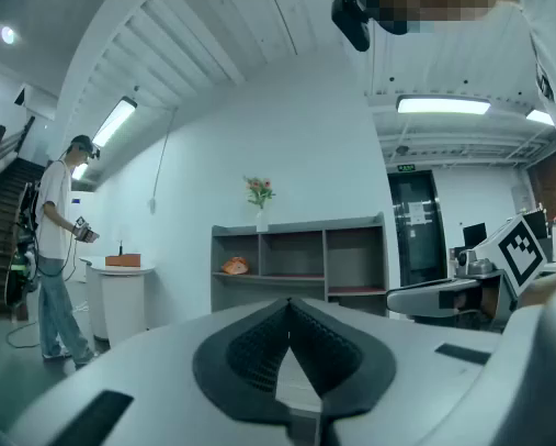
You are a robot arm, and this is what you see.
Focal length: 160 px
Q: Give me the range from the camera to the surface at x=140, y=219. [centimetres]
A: about 155.6 cm
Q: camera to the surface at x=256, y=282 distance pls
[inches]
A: about 36.3 in
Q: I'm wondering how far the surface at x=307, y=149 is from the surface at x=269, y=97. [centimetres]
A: about 65.5 cm
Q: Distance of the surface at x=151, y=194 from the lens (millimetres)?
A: about 1535 mm
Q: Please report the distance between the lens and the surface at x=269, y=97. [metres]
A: about 1.121 m
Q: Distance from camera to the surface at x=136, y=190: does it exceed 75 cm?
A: yes
